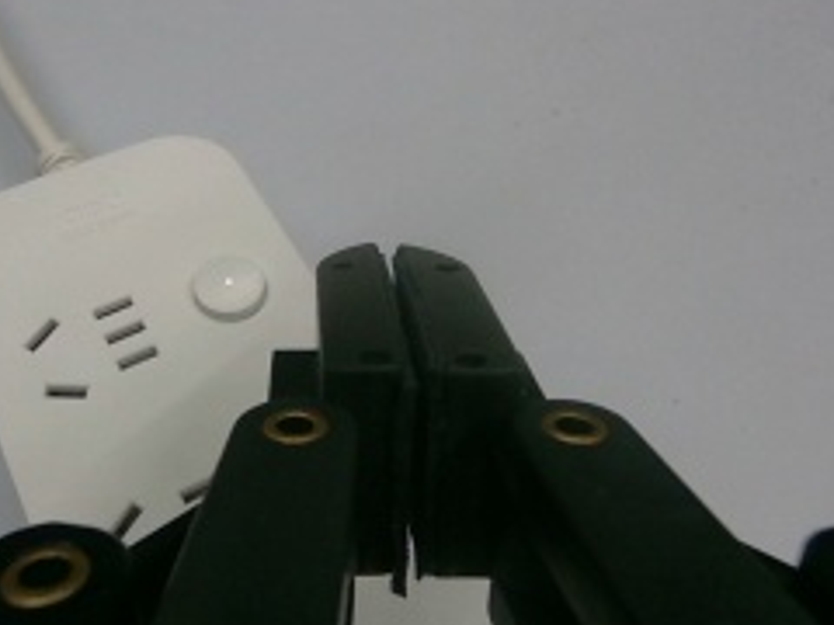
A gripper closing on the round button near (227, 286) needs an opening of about 0.6 in.
